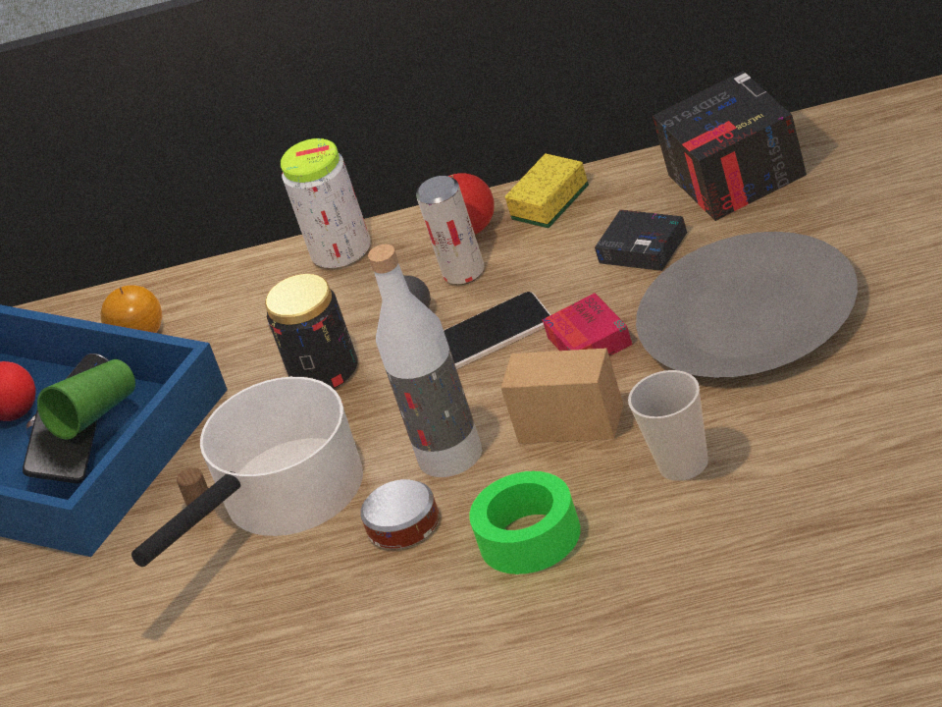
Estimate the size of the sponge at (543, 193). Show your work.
Real size: about 10.4 cm
Endpoints: (519, 220), (575, 160)
Apparent size = sqrt((575 - 519)^2 + (220 - 160)^2) = 82 px
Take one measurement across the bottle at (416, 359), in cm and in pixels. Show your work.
Real size: about 7.4 cm
Endpoints: (386, 370), (448, 349)
Apparent size = sqrt((448 - 386)^2 + (370 - 349)^2) = 65 px
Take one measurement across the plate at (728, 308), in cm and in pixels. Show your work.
Real size: about 26.0 cm
Endpoints: (638, 331), (856, 277)
Apparent size = sqrt((856 - 638)^2 + (331 - 277)^2) = 225 px
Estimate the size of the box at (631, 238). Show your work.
Real size: about 9.2 cm
Endpoints: (603, 235), (678, 244)
Apparent size = sqrt((678 - 603)^2 + (244 - 235)^2) = 76 px
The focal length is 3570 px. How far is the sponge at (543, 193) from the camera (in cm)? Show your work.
Distance from the camera = focal length * real size / apparent size = 3570 * 10.4 / 82 = 452.8 cm
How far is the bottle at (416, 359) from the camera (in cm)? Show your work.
Distance from the camera = focal length * real size / apparent size = 3570 * 7.4 / 65 = 406.4 cm
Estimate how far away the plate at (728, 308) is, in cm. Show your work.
Distance from the camera = focal length * real size / apparent size = 3570 * 26.0 / 225 = 412.5 cm
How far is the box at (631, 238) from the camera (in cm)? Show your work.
Distance from the camera = focal length * real size / apparent size = 3570 * 9.2 / 76 = 432.2 cm
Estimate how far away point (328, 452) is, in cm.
403.0
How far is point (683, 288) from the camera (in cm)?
421.5
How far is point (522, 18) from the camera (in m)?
4.644
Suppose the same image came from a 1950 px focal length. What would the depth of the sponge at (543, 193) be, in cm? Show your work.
Distance from the camera = focal length * real size / apparent size = 1950 * 10.4 / 82 = 247.3 cm
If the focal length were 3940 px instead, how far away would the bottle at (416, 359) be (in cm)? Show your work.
Distance from the camera = focal length * real size / apparent size = 3940 * 7.4 / 65 = 448.6 cm
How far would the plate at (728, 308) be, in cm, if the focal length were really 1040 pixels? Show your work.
Distance from the camera = focal length * real size / apparent size = 1040 * 26.0 / 225 = 120.2 cm
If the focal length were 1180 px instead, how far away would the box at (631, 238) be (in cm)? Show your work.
Distance from the camera = focal length * real size / apparent size = 1180 * 9.2 / 76 = 142.8 cm
